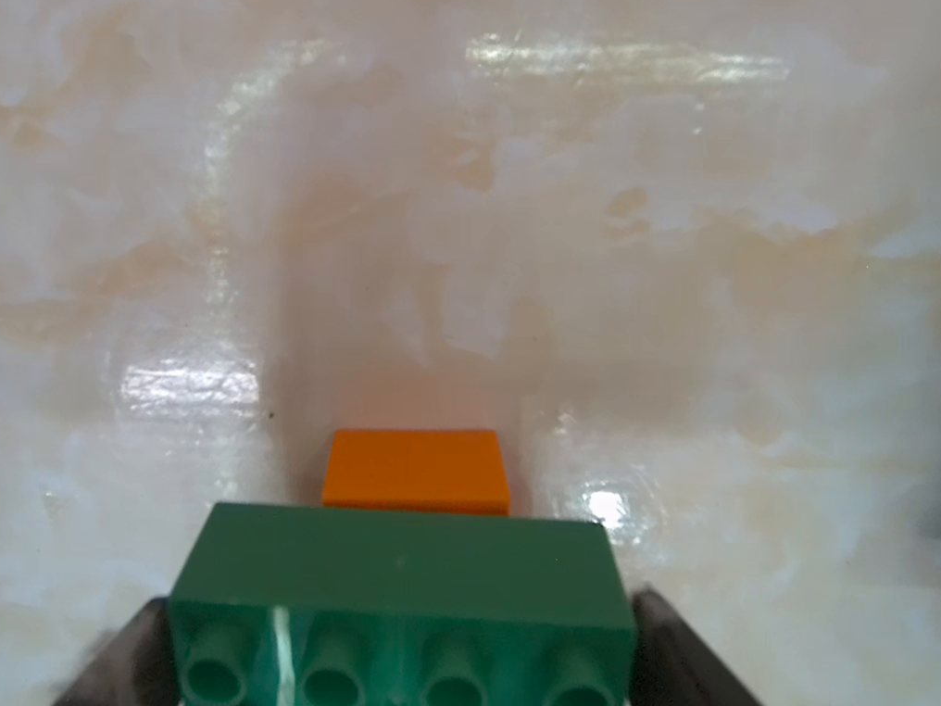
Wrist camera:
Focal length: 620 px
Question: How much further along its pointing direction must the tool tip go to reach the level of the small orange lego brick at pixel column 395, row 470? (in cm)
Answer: Around 2.3 centimetres.

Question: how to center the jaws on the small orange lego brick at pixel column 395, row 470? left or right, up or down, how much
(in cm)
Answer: Left by 0.0 centimetres, then up by 1.0 centimetres.

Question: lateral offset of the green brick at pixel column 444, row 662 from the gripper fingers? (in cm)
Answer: Right by 0.6 centimetres.

